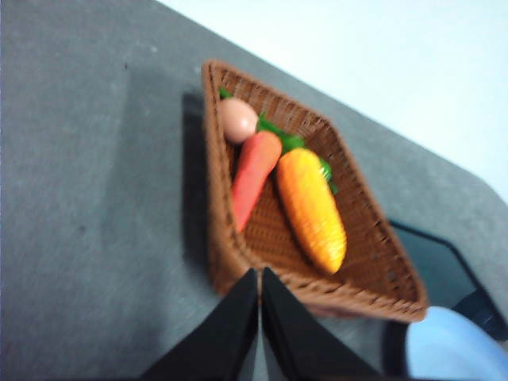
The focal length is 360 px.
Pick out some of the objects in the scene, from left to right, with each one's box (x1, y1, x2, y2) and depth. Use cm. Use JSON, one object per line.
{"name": "brown wicker basket", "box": [202, 60, 427, 321], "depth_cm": 32.9}
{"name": "red toy carrot", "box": [232, 131, 282, 232], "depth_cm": 35.2}
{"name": "yellow toy vegetable", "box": [276, 148, 346, 274], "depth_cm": 33.2}
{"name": "light blue plate", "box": [406, 306, 508, 381], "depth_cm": 37.6}

